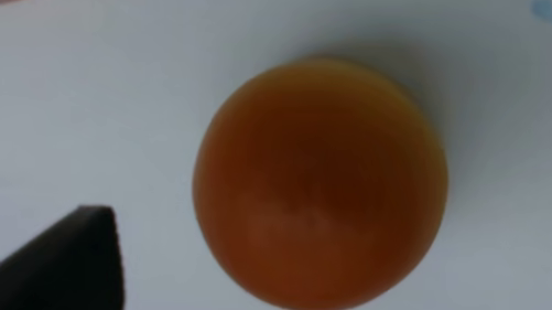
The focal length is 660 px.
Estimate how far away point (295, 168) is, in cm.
15.9
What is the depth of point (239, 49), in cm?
20.7
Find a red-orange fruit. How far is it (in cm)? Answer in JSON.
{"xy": [322, 173], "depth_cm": 15.8}
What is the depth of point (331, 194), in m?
0.157
